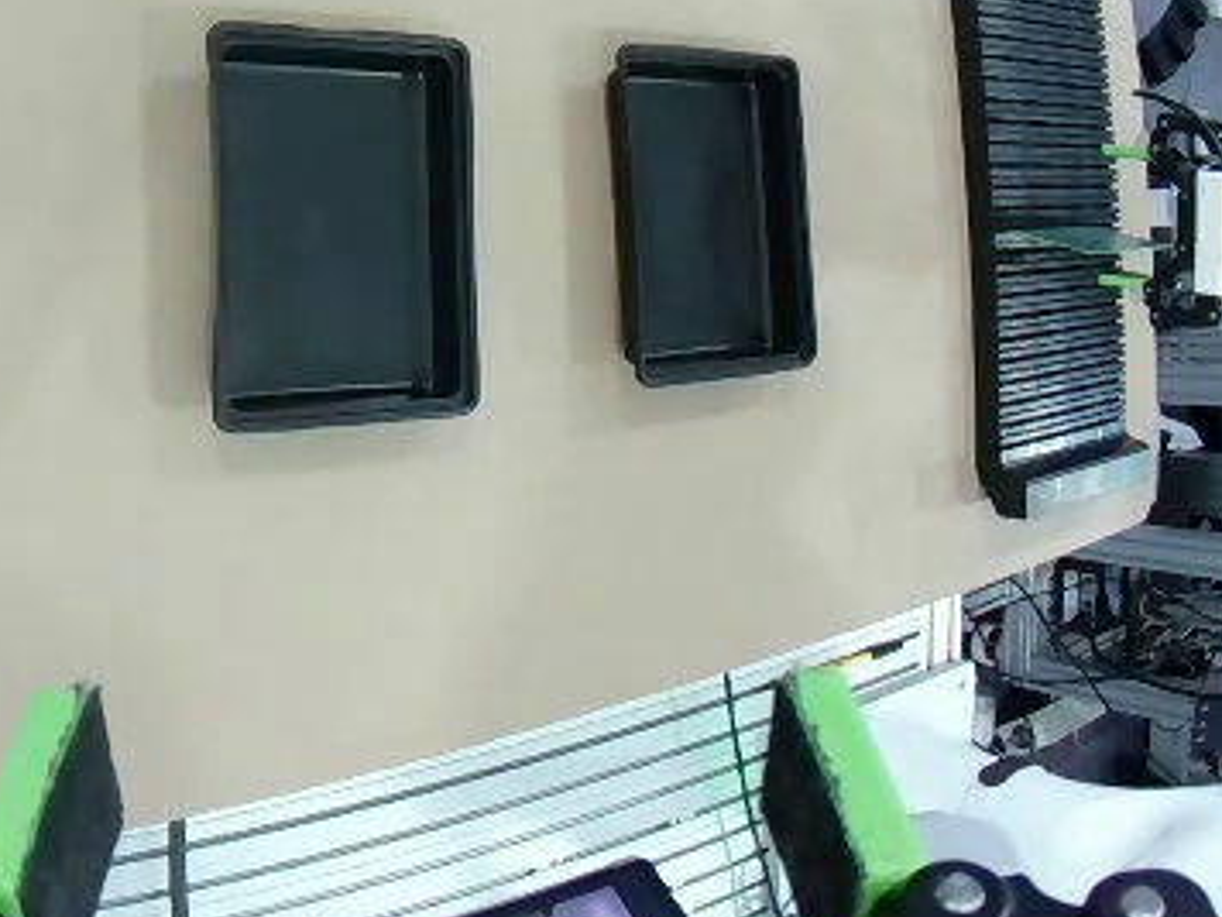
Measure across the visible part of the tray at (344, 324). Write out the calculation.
Real span ≈ 12.5 cm
Edge pixels: (219, 228), (469, 225)
Span in the image = √((469 - 219)² + (228 - 225)²) = 250 px
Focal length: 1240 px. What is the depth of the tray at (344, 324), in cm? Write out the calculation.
Distance from the camera = focal length × real span / span in the image = 1240 × 12.5 / 250 = 62.0 cm
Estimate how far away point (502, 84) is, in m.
0.660
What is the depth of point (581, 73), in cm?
68.3
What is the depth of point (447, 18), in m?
0.643
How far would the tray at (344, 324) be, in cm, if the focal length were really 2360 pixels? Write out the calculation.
Distance from the camera = focal length × real span / span in the image = 2360 × 12.5 / 250 = 118.0 cm
